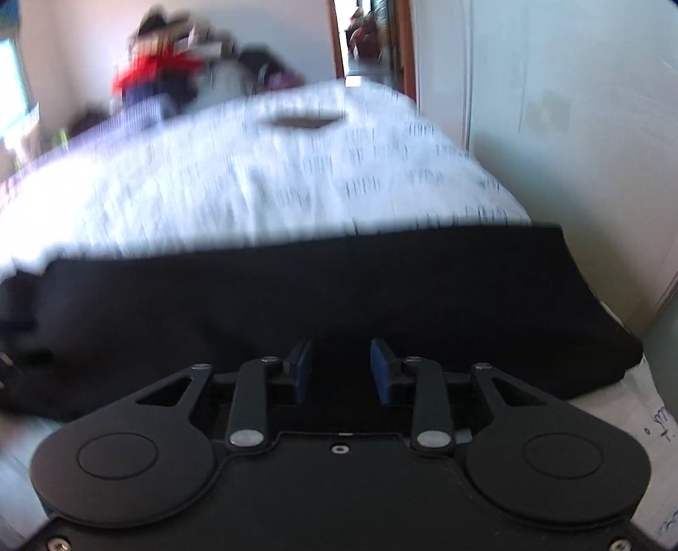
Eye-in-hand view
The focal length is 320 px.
**What distance is the white bedspread seen at [254, 190] from the camera at? Round it.**
around 30 cm

**dist pixel [126, 133] to pixel [319, 93]? Round it.**
around 93 cm

**Report the point-to-point distance between pixel [195, 375] and pixel [245, 304]. Round it.**
around 11 cm

